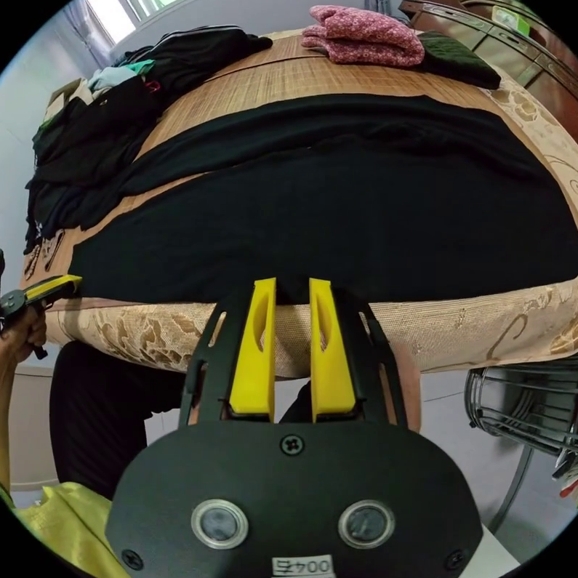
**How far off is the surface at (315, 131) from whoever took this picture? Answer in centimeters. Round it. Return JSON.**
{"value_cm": 25}

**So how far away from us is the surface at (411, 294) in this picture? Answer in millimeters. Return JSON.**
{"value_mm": 180}

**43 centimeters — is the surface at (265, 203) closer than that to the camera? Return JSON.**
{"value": true}

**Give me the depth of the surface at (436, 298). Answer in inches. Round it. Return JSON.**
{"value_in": 7}

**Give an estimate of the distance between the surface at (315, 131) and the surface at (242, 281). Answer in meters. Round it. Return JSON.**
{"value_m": 0.25}

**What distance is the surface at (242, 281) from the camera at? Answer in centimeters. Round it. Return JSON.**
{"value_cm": 22}

